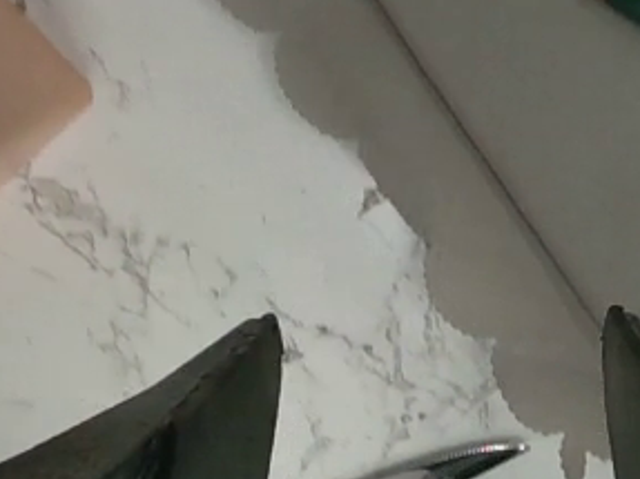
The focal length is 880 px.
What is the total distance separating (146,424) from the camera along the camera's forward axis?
3.90 inches

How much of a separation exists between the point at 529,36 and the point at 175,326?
0.479 ft

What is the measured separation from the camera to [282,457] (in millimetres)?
306

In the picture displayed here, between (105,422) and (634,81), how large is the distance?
184mm

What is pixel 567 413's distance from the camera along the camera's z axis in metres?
0.263

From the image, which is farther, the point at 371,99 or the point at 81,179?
the point at 81,179

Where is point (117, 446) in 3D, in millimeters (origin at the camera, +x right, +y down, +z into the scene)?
(-20, 21, 93)

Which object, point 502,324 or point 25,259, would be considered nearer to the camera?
point 502,324

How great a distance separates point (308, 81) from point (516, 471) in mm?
149

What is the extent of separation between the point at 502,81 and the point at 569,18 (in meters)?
0.025

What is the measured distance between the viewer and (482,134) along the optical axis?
244 mm

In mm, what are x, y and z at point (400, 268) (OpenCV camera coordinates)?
(26, 9, 275)

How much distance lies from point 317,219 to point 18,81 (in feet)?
0.300

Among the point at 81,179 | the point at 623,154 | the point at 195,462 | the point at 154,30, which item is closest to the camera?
the point at 195,462

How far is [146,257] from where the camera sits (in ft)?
0.941

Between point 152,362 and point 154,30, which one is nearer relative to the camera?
point 154,30

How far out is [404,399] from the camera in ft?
0.955

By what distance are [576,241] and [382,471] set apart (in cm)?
10.9

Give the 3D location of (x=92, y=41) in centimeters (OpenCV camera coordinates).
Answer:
(-6.5, -5.8, 26.5)

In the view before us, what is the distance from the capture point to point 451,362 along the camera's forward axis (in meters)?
0.283

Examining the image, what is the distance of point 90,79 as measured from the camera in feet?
0.883

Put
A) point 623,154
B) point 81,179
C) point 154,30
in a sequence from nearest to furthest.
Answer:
point 623,154 < point 154,30 < point 81,179

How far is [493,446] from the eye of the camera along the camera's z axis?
0.953 feet
